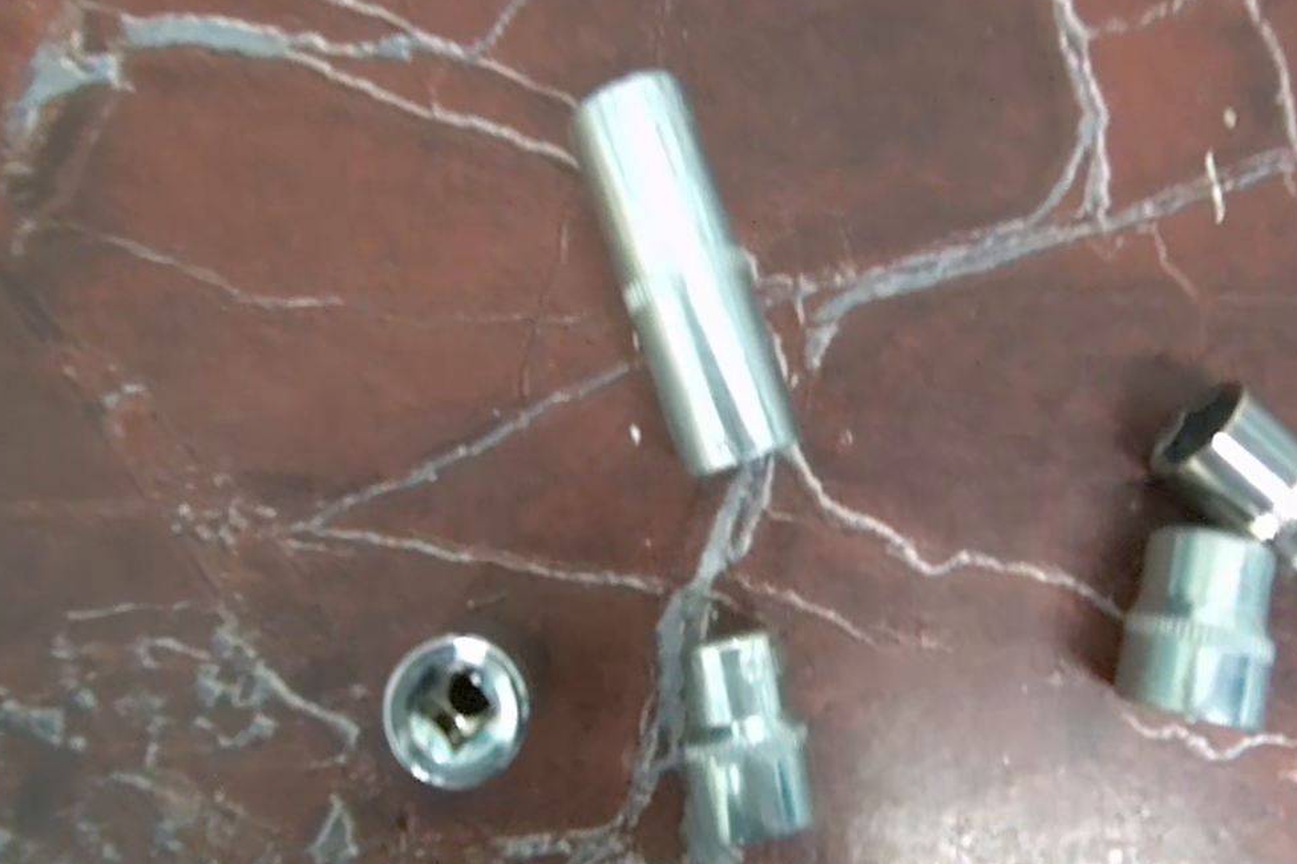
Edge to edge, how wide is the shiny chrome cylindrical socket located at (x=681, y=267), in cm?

1.6

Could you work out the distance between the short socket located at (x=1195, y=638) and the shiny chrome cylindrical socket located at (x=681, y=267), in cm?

8.0

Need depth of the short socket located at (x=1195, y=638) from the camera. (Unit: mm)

116

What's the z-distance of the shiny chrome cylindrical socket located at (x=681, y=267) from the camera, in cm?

11.3

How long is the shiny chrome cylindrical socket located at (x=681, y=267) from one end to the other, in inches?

1.9

